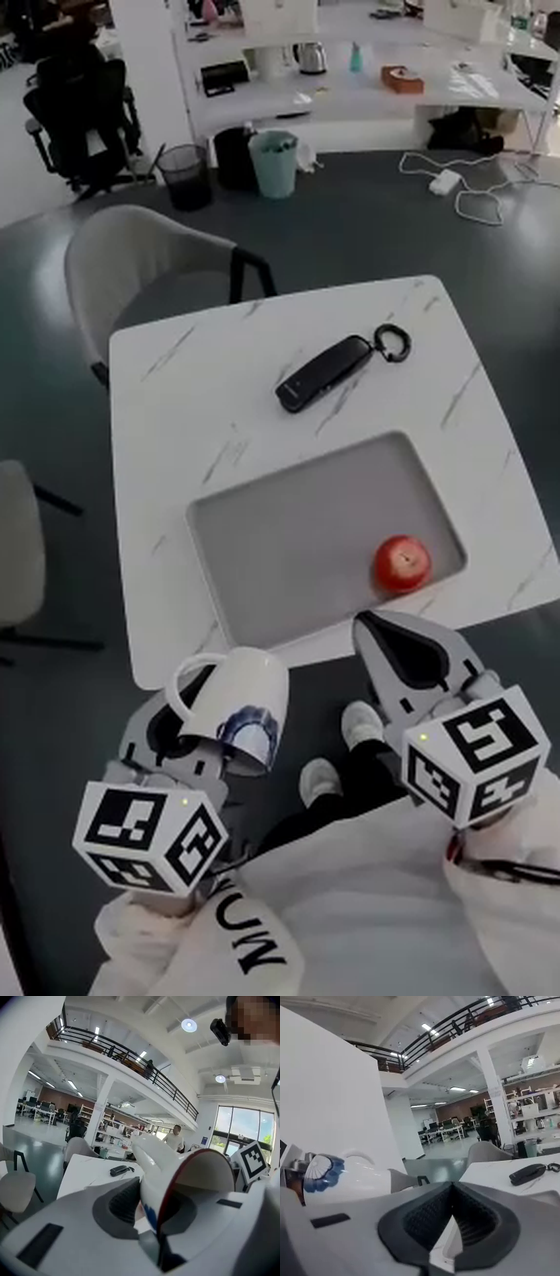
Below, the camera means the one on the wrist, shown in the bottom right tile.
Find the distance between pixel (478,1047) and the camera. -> I'd say 5.8 feet.
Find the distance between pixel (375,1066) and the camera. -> I'd say 4.2 feet.
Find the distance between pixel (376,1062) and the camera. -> I'd say 4.3 feet.
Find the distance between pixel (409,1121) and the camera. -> I'd say 16.4 feet.
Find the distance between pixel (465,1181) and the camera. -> I'd say 2.1 feet.
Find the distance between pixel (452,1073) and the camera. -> I'd say 11.6 feet.
